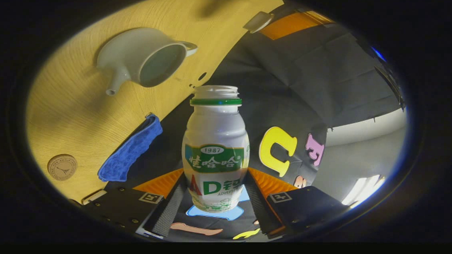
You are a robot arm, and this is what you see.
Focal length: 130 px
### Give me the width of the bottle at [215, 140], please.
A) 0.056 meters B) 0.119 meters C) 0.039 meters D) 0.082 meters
A) 0.056 meters

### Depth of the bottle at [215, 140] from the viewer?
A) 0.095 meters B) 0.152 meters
A) 0.095 meters

